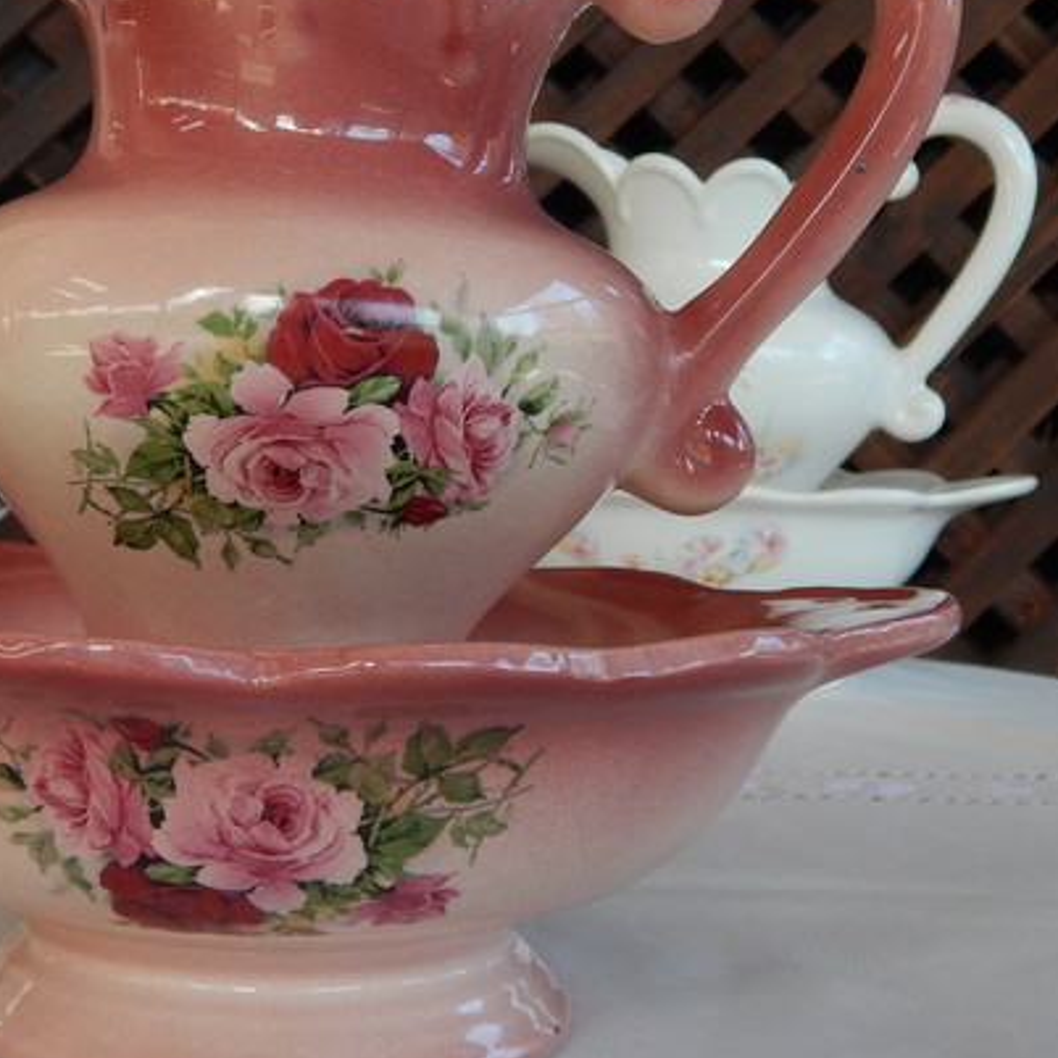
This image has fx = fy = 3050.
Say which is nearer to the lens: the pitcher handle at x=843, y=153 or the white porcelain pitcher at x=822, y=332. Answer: The pitcher handle
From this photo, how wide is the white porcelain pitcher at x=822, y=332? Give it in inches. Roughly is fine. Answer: 8 inches
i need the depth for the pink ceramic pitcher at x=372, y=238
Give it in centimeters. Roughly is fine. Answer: 75 centimeters
